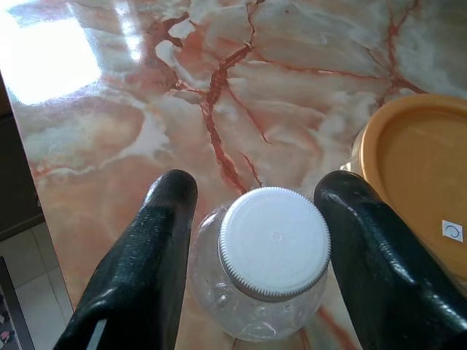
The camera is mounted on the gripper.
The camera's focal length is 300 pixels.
Prompt: Let's figure out how wide the white cap is.
Response: about 29 millimetres

Prompt: what is distance of the white cap to the camera
Response: about 77 millimetres

